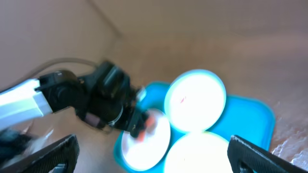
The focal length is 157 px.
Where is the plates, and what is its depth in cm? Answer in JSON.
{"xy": [194, 101], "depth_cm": 46.5}
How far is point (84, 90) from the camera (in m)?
0.313
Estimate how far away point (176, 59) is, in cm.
61.5
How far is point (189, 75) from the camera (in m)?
0.505
